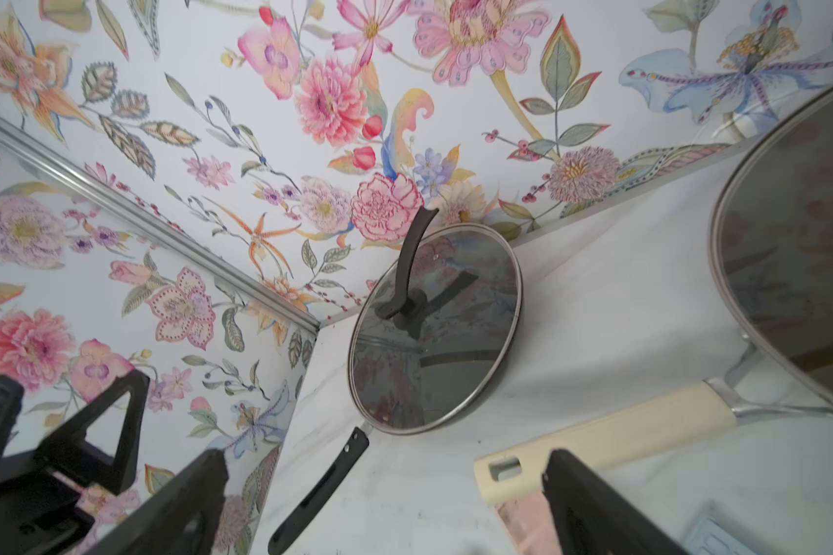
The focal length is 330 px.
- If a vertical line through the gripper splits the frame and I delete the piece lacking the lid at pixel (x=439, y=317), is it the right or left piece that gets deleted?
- Left.
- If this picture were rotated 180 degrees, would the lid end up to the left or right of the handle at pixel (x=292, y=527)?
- Left.
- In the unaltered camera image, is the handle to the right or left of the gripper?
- Left.
